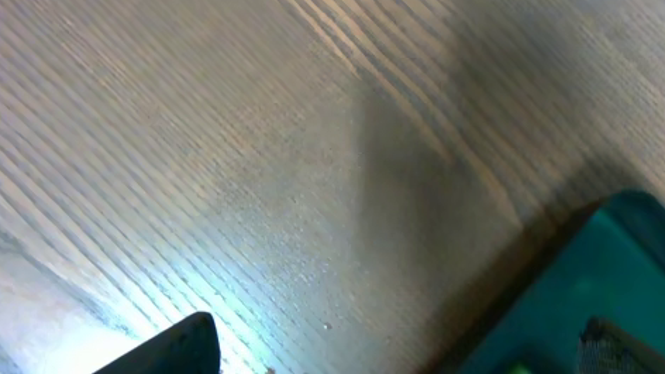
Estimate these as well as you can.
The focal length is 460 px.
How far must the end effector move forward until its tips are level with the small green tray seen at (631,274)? Around 0.159 meters.
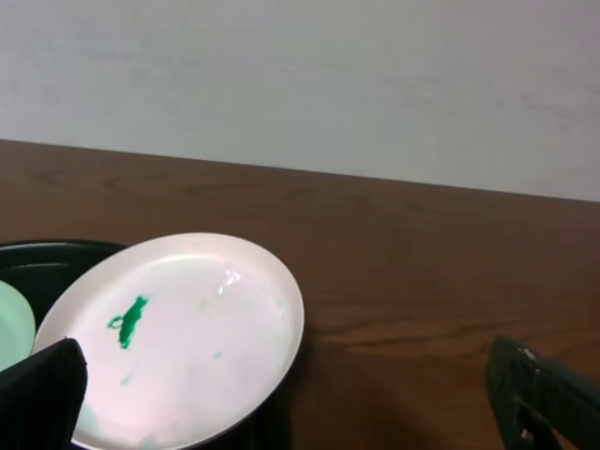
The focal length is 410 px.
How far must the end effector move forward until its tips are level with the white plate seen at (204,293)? Around 0.195 meters.
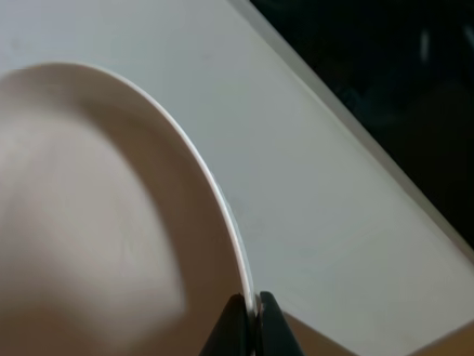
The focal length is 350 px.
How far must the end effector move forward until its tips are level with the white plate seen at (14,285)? Around 0.040 meters.
